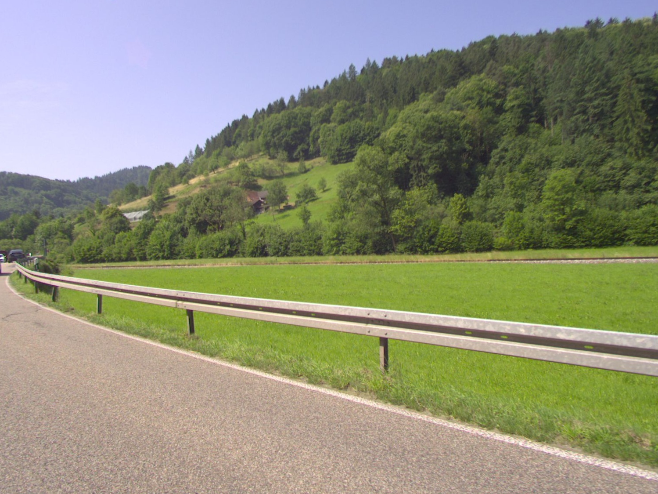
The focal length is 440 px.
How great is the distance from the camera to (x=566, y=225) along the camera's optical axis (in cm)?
7954

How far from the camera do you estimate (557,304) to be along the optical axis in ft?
75.9

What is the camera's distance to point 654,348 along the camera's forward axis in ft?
51.9

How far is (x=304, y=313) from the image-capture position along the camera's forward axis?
83.9 ft

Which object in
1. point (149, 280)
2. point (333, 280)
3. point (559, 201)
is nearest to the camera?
point (333, 280)

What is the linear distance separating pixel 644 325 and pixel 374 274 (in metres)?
27.0

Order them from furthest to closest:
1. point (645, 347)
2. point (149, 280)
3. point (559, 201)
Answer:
point (559, 201) → point (149, 280) → point (645, 347)

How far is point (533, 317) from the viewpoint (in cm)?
2063

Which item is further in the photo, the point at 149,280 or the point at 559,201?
the point at 559,201

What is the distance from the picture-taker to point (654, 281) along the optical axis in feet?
97.9

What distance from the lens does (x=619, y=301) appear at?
77.9 feet

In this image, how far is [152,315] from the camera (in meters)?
26.3

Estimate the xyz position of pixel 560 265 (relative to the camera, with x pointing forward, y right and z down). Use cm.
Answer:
(4380, 2190, 172)

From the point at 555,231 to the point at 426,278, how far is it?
55.7 meters

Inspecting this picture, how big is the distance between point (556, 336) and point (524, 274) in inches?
827

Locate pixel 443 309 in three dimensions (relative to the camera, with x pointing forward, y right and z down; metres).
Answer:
(23.89, 6.02, 3.23)

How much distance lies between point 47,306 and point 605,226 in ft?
277

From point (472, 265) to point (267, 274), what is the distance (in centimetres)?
2297

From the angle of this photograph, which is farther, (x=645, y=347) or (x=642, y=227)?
(x=642, y=227)

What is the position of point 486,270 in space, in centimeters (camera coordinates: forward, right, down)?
(4182, 1438, 204)

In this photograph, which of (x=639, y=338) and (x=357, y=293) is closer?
(x=639, y=338)

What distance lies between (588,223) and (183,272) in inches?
2658

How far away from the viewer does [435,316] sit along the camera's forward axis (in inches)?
884
